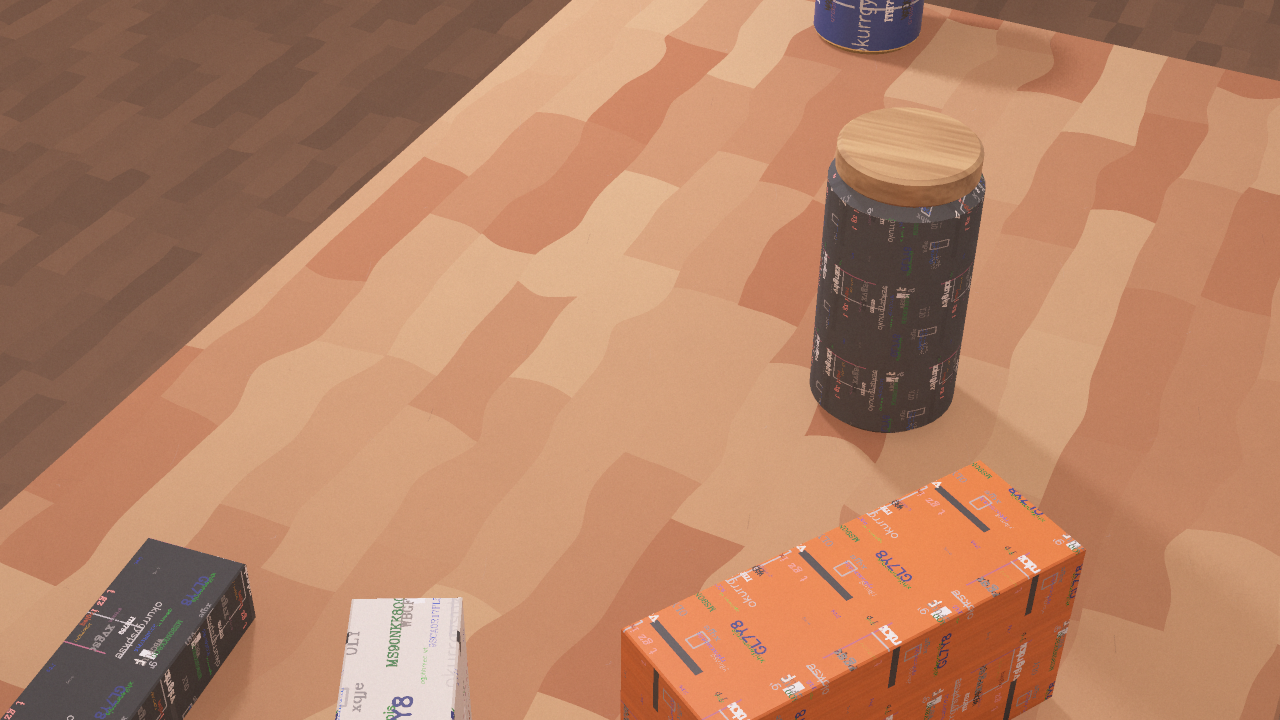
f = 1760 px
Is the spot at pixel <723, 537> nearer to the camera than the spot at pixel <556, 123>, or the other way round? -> The spot at pixel <723, 537>.
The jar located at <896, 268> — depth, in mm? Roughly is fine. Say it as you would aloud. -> Eight hundred twenty-two millimetres.
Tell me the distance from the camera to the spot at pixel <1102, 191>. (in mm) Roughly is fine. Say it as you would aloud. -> One thousand seventy millimetres.
